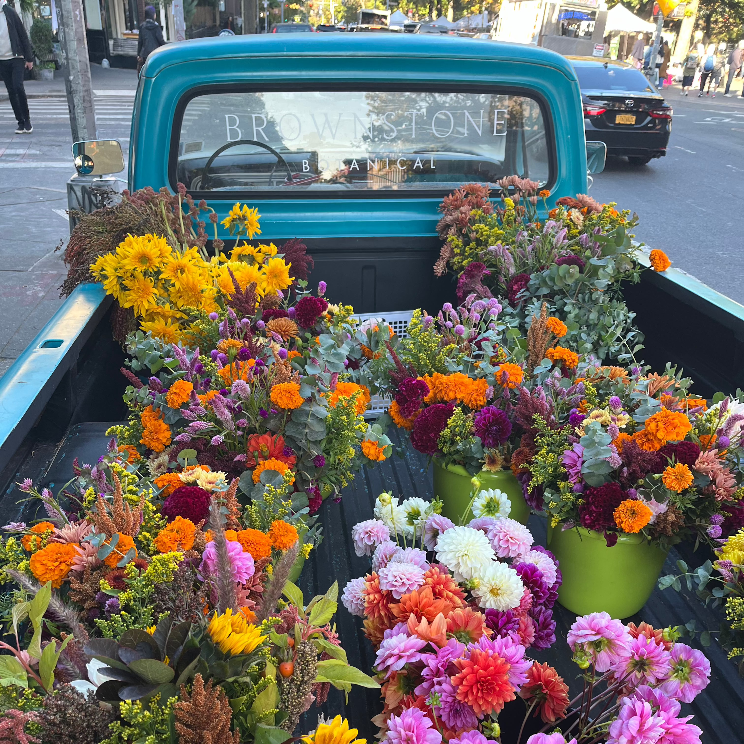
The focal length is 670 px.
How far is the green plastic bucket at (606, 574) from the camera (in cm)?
162.3
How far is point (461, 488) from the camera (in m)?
1.803
